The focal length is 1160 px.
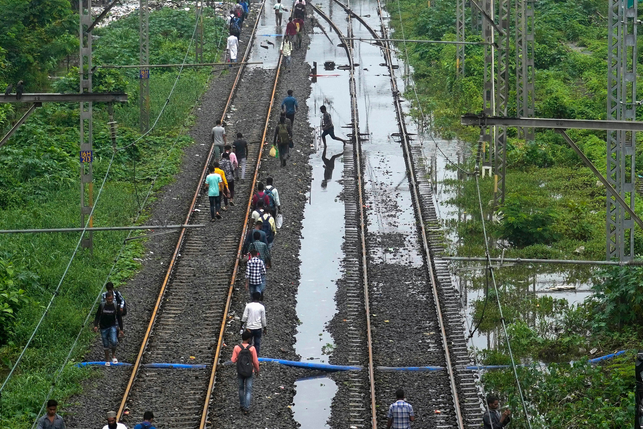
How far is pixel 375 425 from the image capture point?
1668 cm

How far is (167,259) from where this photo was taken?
77.6ft

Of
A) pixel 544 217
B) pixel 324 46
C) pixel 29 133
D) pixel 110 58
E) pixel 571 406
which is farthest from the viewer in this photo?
pixel 324 46

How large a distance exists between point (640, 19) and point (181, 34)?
1795 centimetres

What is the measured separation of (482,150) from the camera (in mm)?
29537

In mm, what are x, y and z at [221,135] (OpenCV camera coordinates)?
(-2399, -1889, 27861)

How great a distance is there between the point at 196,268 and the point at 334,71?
19.0 m

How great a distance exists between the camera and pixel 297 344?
20100 millimetres

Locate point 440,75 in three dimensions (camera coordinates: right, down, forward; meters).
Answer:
(3.99, -4.68, 38.93)

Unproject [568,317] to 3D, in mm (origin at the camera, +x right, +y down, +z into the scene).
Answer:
(4398, 1842, 20584)

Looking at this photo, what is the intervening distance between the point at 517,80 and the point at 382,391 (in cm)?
1044

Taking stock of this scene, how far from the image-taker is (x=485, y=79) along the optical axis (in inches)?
1057

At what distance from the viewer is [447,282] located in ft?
74.8

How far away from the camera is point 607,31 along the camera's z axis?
4167 cm

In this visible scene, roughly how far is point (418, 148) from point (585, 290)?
10.6 m

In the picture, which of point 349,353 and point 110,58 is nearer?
point 349,353

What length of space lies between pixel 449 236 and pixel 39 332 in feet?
30.8

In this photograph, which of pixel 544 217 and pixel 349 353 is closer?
pixel 349 353

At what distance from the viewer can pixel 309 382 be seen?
18657 mm

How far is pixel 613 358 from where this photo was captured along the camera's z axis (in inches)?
729

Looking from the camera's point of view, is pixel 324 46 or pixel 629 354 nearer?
pixel 629 354

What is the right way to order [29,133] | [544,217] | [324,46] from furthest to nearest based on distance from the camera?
1. [324,46]
2. [29,133]
3. [544,217]

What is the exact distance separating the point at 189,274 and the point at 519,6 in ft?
35.1
